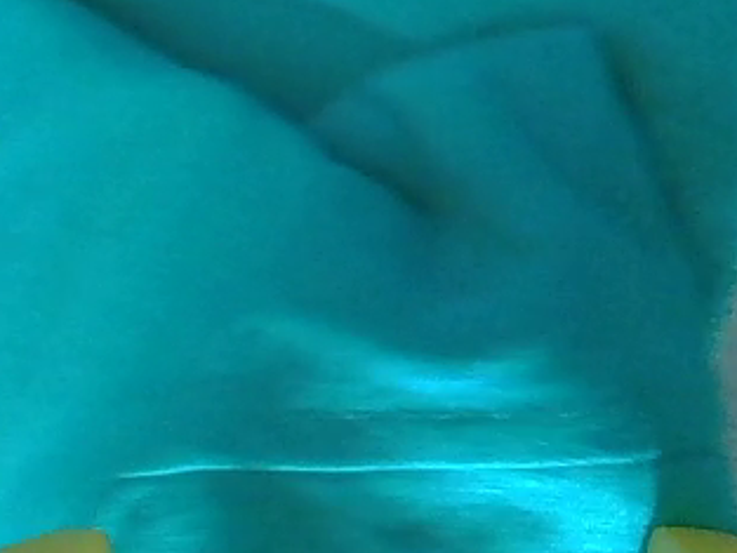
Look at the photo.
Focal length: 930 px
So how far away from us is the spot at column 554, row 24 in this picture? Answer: 11.1 centimeters
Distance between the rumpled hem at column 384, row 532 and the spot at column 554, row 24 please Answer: 6.3 centimeters
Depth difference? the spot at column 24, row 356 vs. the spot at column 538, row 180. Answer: 2.1 centimeters
